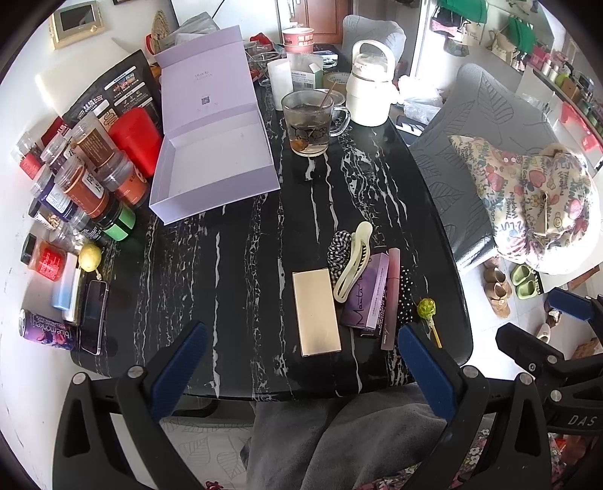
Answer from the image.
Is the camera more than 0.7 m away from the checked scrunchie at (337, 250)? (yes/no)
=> No.
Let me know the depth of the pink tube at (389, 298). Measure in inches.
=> About 10.7 in.
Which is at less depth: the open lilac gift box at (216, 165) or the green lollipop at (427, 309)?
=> The green lollipop, by the look of it.
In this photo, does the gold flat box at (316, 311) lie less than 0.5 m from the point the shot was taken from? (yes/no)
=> Yes.
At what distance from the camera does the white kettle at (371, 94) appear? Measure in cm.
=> The depth is 35.5 cm.
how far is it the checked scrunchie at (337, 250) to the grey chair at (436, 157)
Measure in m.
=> Best guess: 0.443 m.
